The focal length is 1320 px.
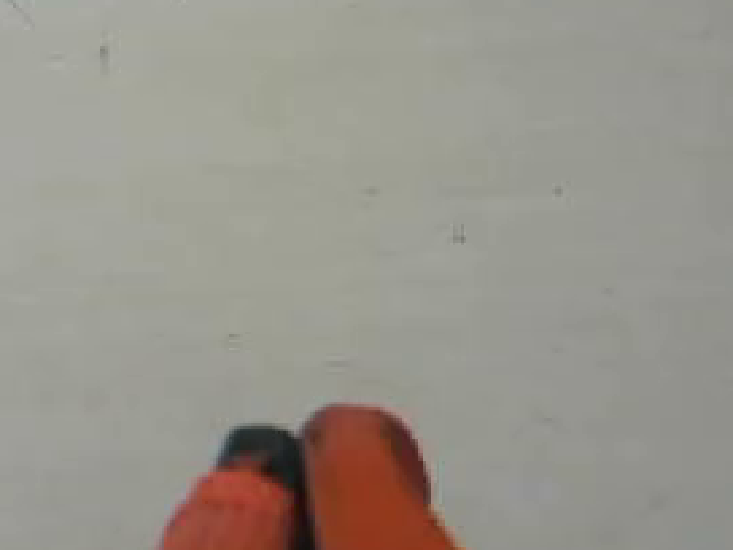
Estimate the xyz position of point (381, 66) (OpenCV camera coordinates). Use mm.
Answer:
(6, -81, 509)

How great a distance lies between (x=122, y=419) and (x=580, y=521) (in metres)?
0.13

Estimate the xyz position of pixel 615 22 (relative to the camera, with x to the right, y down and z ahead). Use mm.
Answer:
(98, -99, 523)

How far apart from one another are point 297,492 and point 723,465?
10.52 inches

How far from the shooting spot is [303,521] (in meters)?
0.10

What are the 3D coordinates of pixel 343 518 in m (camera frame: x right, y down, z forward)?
(-0.002, 0.018, 0.099)

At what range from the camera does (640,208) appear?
0.43 m

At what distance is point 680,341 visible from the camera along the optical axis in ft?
1.26

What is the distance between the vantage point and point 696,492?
0.34m

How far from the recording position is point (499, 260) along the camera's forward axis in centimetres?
41.6

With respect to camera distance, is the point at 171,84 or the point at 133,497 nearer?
the point at 133,497

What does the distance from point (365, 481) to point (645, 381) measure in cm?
28.0

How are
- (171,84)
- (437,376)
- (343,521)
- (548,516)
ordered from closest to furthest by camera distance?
1. (343,521)
2. (548,516)
3. (437,376)
4. (171,84)

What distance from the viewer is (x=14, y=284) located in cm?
41.9

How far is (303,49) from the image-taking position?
0.52 m

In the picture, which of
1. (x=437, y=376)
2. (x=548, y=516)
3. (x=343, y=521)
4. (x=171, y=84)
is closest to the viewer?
(x=343, y=521)

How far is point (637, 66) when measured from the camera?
1.634 ft

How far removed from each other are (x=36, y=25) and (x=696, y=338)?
31.1 cm

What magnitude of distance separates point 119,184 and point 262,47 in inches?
3.95

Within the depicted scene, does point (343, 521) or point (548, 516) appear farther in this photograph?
point (548, 516)

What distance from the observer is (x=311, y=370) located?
1.256 ft

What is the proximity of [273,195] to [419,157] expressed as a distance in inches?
2.10
